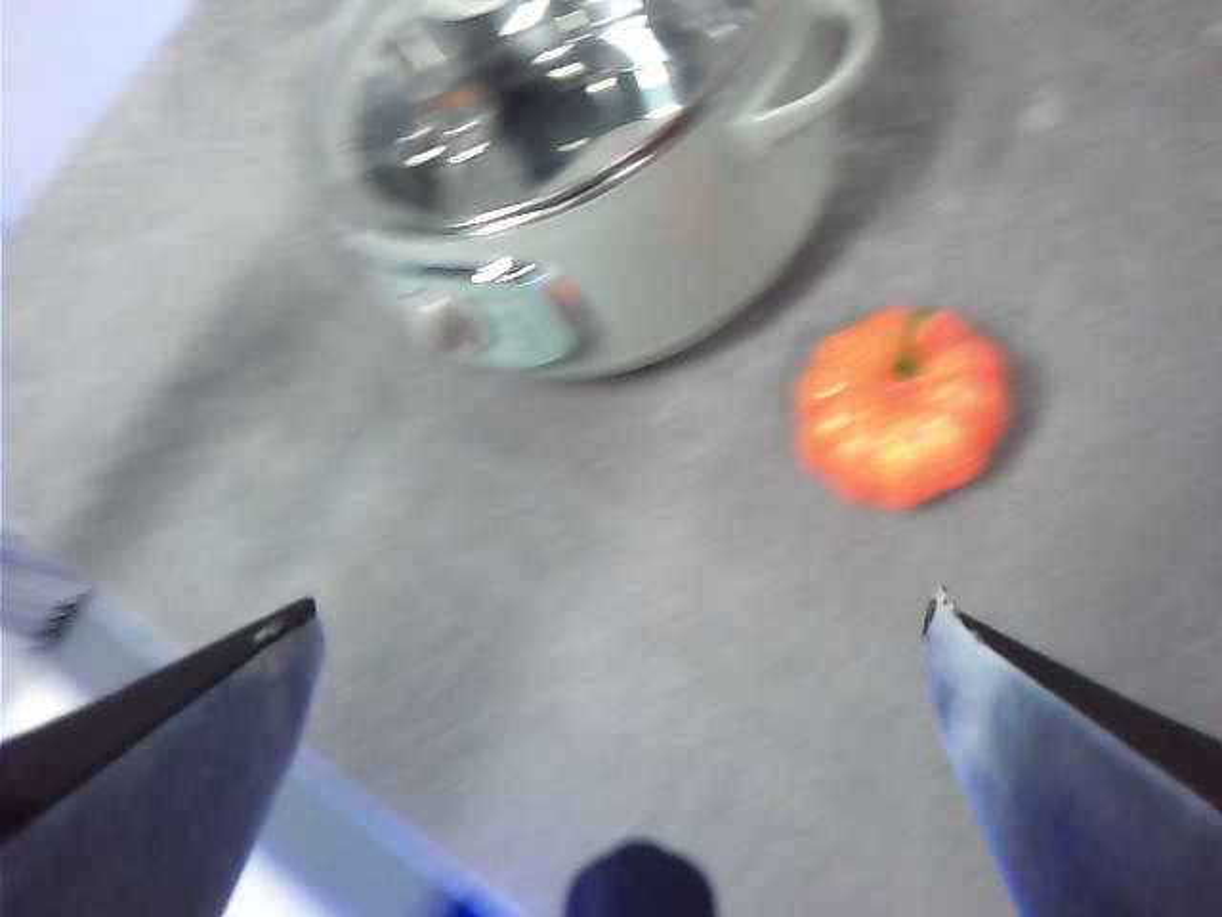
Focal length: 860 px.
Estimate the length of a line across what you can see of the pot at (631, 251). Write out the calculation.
Physical size ≈ 24.1 cm
Edge pixels: (321, 190), (831, 190)
Apparent size = 831 − 321 = 510 px
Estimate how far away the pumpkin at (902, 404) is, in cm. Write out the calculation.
Physical size ≈ 8.3 cm
Edge pixels: (902, 308), (902, 509)
Apparent size = 509 − 308 = 201 px
Depth = focal length × physical size / apparent size = 860 × 8.3 / 201 = 35.5 cm
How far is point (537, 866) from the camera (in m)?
0.36
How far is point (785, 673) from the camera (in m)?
0.36
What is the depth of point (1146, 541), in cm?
33.6
